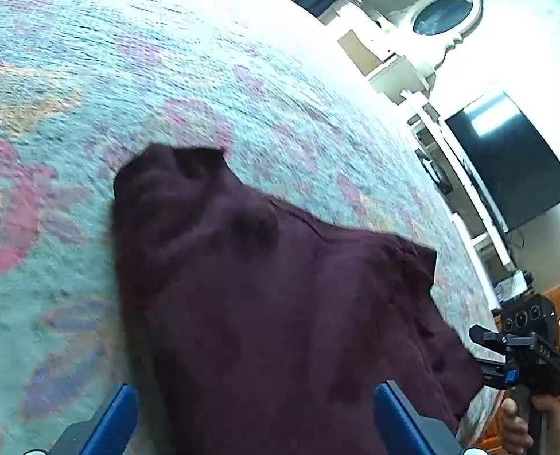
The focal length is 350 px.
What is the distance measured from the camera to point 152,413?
0.122 m

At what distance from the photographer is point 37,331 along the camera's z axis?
10.5 centimetres

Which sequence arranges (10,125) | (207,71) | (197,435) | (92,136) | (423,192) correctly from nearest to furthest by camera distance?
(197,435) < (10,125) < (92,136) < (207,71) < (423,192)

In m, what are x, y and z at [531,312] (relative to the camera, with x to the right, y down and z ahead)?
(0.255, 0.070, 0.277)

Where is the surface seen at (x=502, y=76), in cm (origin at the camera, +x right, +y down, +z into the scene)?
(165.3, -121.6, 205.5)

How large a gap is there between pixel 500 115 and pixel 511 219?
28.32 inches

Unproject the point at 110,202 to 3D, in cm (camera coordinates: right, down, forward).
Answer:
(-8.5, -1.6, 16.4)

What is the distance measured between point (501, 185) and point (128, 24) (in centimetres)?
210.2

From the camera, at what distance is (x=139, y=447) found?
109 millimetres

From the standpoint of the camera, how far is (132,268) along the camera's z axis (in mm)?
143

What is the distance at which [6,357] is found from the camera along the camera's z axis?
91 millimetres

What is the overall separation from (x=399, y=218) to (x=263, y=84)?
0.855 ft

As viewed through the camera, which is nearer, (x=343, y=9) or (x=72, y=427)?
(x=72, y=427)

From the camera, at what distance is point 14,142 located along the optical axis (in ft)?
0.454

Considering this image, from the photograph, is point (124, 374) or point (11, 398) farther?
point (124, 374)

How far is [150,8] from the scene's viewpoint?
341 mm

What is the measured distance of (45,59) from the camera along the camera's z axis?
0.597 feet

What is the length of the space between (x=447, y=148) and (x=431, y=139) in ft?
0.682

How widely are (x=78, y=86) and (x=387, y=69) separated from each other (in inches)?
98.79

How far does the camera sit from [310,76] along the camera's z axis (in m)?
0.601

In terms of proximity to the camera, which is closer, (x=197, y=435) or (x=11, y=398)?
(x=11, y=398)

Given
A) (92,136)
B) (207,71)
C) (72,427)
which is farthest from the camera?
(207,71)

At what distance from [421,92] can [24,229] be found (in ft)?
9.227
